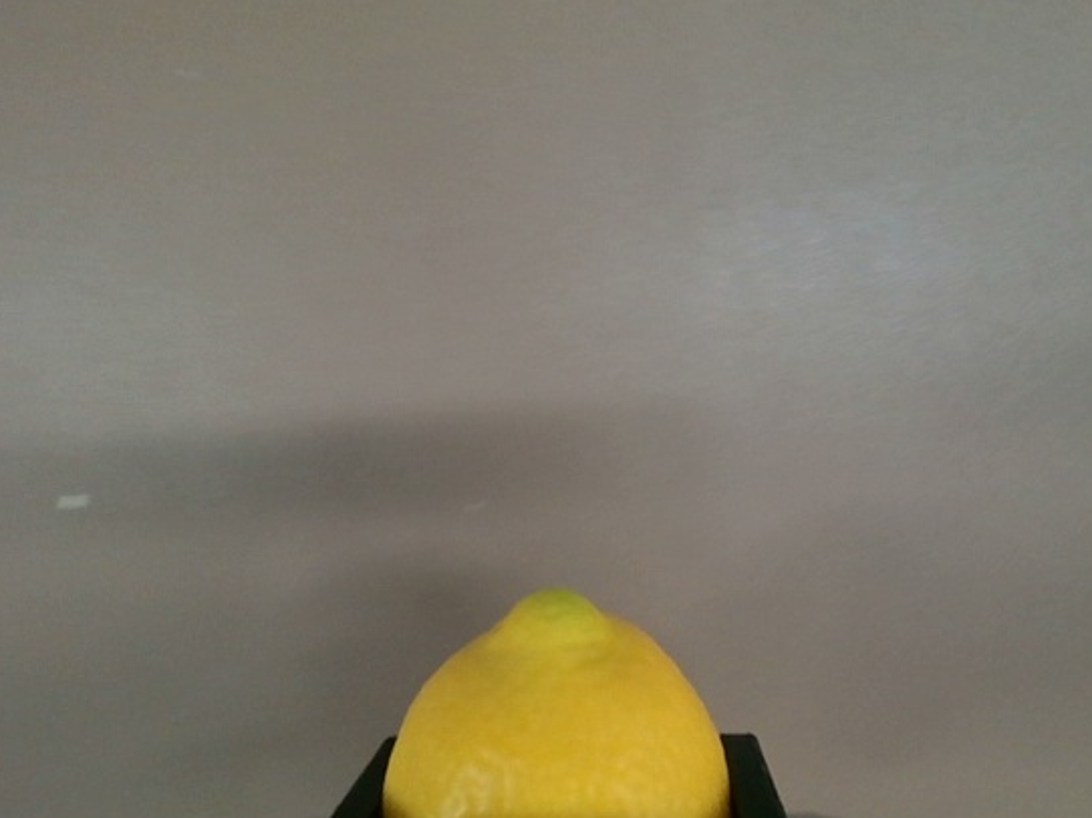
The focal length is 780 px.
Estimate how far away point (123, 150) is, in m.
0.23
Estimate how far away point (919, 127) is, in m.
0.23
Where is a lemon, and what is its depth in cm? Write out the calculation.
Position in the image: (557, 788)
Endpoints: (387, 777), (726, 777)
Size in the image = 726 - 387 = 339 px
Actual size: about 5.6 cm
Depth = focal length * actual size / size in the image = 780 * 5.6 / 339 = 12.9 cm
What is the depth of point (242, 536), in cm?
25.0
